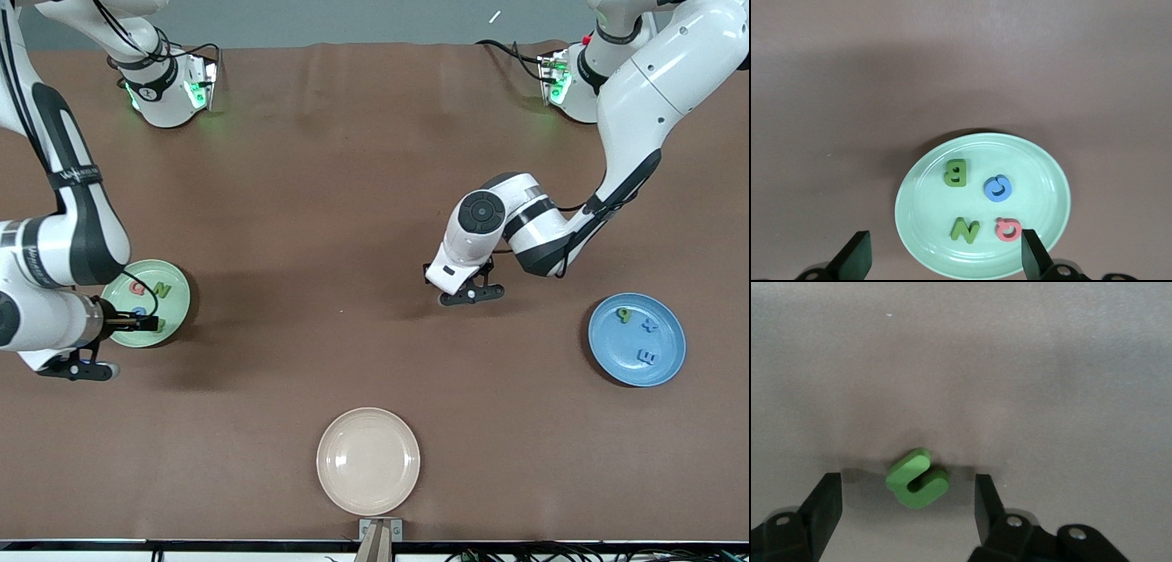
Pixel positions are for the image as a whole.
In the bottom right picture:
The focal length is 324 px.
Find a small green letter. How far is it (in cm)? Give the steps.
Position in the image: (917, 477)
Edge pixels: (900, 459), (935, 499)
Size in the image = √((935 - 900)² + (499 - 459)²) = 53 px
True size ≈ 2.5 cm
Distance = focal length · true size / size in the image = 324 · 2.5 / 53 = 15.3 cm
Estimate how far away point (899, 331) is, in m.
0.144
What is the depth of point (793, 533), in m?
0.104
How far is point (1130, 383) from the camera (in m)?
0.148
